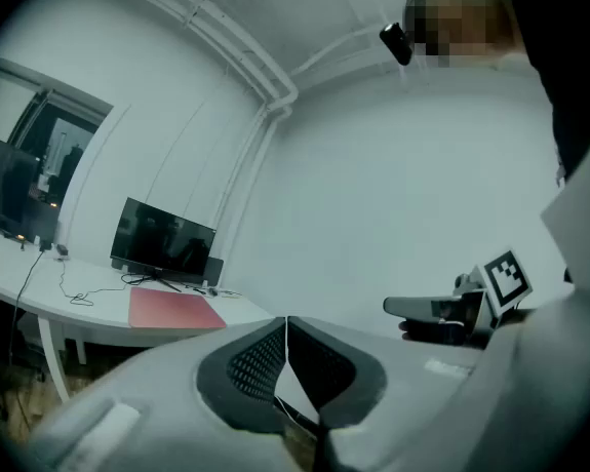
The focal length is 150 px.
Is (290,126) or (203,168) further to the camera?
(290,126)

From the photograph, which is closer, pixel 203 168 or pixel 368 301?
pixel 368 301

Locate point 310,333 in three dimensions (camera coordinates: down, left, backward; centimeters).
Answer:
(5.5, -0.9, -7.8)

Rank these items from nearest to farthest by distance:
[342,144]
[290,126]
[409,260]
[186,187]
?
[409,260], [186,187], [342,144], [290,126]

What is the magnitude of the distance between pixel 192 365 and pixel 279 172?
1782 millimetres

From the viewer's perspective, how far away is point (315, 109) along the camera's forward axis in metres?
1.717

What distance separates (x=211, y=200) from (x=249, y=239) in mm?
540

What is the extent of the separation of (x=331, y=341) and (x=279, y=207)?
145.8 cm

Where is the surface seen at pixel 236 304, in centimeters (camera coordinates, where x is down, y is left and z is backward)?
(49.5, 42.2, -102.3)

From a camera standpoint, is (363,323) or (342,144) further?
(342,144)

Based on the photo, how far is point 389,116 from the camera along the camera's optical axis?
43.39 inches

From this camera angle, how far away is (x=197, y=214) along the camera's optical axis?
3.806ft

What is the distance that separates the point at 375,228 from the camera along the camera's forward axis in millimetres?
945

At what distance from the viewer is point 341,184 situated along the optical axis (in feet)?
3.878

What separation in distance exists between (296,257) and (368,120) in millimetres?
1440

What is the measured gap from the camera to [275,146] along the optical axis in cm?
177.0

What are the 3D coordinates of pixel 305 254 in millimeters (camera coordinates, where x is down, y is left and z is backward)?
(144, -78, -1168)

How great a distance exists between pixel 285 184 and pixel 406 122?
4.118 ft

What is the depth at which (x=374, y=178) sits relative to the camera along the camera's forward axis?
1.042 m

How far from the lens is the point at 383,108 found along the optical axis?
116.1 centimetres

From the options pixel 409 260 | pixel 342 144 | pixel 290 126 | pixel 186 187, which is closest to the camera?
pixel 409 260

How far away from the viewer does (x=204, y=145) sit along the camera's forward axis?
44.43 inches

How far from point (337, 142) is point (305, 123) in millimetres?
690
